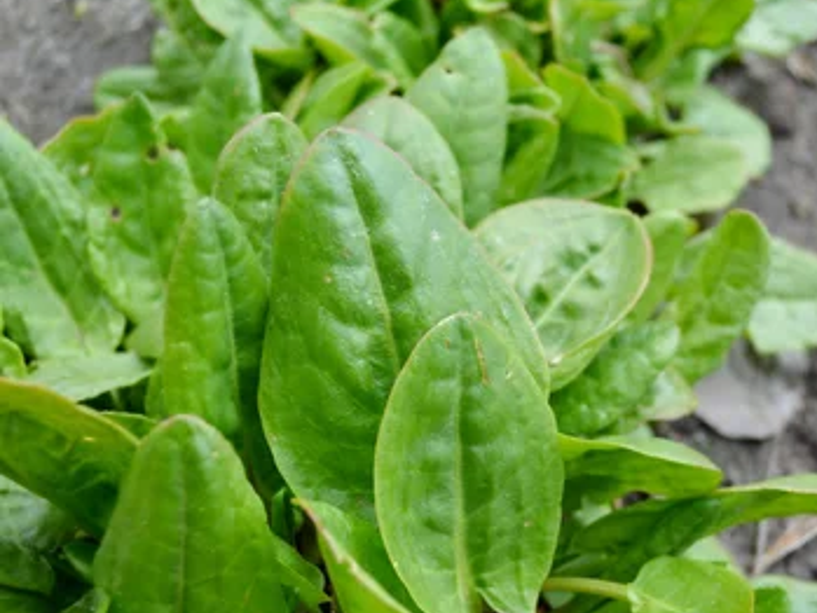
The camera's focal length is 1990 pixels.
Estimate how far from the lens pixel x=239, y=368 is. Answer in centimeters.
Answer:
53.4 cm
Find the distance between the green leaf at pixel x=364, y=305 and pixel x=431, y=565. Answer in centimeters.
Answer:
6.9 cm
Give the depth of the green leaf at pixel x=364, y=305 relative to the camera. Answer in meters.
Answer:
0.512 m
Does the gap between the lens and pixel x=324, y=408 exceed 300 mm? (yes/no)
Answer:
yes
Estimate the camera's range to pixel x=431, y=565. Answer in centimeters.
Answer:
51.4 cm
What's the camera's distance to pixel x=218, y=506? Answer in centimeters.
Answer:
47.6 cm
